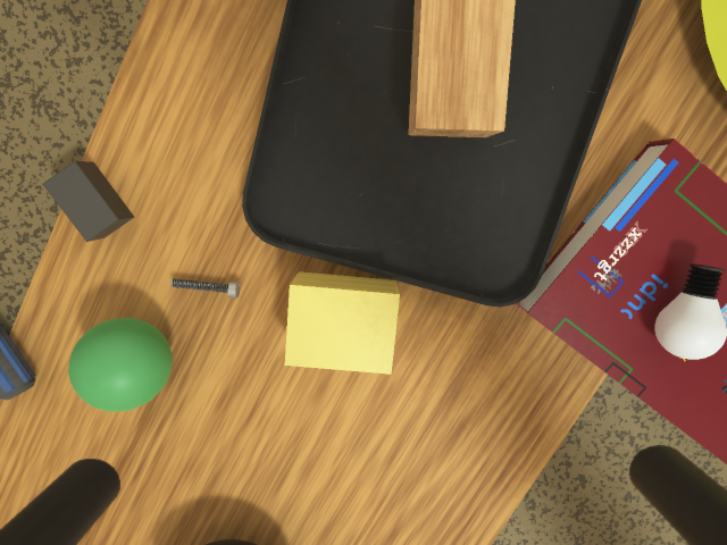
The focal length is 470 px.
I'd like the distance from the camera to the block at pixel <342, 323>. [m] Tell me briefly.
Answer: The block at pixel <342, 323> sits 0.272 meters from the camera.
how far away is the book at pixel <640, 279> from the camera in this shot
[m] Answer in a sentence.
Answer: Along the camera's viewing axis, the book at pixel <640, 279> is 0.282 meters out.
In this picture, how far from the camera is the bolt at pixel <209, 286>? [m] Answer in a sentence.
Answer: The photo places the bolt at pixel <209, 286> at a depth of 0.300 meters.
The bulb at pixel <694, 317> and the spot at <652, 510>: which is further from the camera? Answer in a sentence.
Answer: For the bulb at pixel <694, 317> versus the spot at <652, 510>, the deeper object is the spot at <652, 510>.
